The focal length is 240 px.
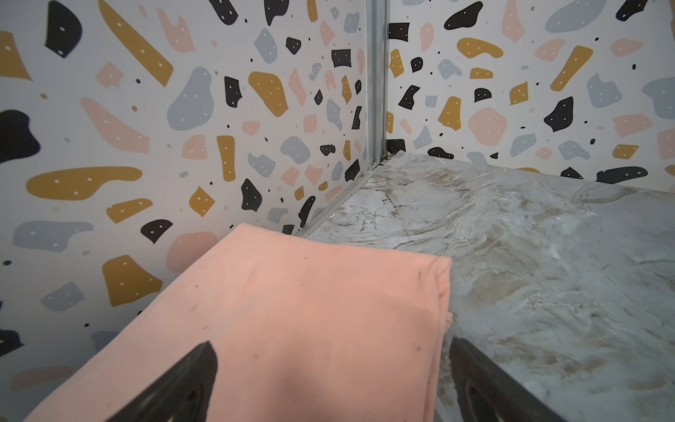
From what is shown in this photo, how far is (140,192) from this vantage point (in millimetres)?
220

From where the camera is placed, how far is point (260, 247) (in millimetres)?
232

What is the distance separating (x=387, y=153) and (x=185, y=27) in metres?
0.411

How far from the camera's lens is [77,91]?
17.6 cm

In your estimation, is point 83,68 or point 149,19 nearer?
point 83,68

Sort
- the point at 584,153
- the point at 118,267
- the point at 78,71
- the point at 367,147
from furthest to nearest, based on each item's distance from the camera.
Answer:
the point at 367,147 → the point at 584,153 → the point at 118,267 → the point at 78,71

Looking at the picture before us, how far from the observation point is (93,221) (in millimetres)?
198

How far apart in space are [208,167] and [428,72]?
1.293 feet

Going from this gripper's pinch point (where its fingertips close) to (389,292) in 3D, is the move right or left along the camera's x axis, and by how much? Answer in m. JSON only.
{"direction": "right", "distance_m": 0.042}

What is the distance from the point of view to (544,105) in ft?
1.169

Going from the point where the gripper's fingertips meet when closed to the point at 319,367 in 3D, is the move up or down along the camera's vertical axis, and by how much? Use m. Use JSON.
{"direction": "down", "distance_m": 0.031}

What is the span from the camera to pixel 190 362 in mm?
81

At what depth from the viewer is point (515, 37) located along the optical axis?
1.110ft

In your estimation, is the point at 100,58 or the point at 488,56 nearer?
the point at 100,58

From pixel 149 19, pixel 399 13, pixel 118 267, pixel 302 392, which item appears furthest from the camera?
pixel 399 13

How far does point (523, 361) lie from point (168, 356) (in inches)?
10.18

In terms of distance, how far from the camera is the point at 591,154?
35.3cm

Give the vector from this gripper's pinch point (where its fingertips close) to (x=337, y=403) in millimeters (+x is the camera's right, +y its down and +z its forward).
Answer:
(3, 41, 34)

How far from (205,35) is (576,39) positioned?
0.450 m

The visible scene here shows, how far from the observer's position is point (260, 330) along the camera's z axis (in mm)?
165

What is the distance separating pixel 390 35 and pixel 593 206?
39.4 cm

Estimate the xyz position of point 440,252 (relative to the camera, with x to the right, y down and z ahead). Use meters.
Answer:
(0.124, 0.034, 0.275)

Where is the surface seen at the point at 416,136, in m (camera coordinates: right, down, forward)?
(0.171, -0.164, 0.489)

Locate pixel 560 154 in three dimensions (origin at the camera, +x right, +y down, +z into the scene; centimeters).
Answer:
(35.8, -9.9, 37.3)

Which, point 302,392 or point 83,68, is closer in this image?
point 302,392

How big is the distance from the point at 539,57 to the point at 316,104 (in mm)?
323

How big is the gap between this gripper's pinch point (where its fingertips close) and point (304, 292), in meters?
0.090
